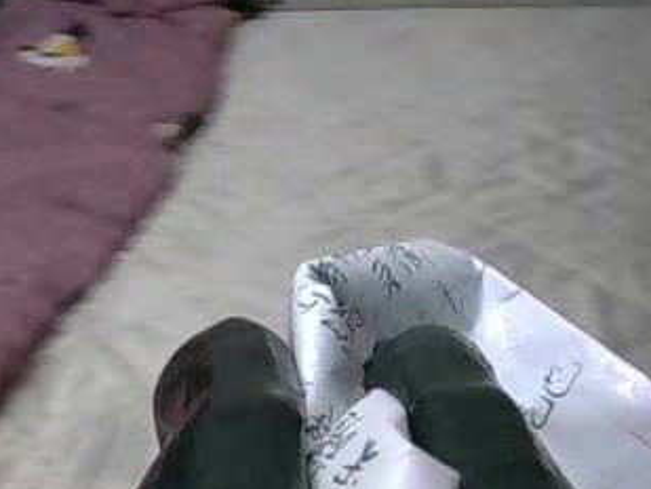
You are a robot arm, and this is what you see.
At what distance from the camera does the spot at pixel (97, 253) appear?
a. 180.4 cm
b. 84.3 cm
b
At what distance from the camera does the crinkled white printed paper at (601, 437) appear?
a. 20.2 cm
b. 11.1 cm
b
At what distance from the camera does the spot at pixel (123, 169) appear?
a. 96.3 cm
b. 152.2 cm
a
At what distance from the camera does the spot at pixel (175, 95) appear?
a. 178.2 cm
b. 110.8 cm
b
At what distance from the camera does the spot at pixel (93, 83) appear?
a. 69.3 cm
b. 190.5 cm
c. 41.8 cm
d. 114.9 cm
d
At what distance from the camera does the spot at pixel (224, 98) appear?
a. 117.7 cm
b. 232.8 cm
a
